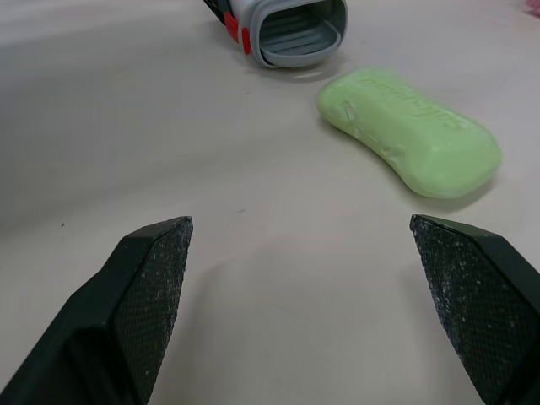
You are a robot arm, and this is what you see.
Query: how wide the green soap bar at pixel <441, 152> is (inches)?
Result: 1.4
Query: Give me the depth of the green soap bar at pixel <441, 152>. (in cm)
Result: 13.1
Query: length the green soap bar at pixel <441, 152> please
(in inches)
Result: 3.4
